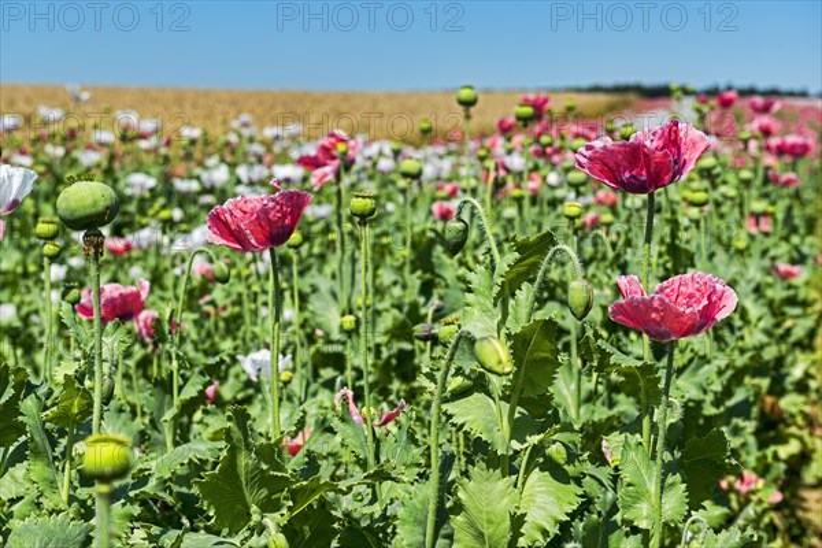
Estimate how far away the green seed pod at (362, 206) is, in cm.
189.4
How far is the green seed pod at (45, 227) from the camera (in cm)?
236.5
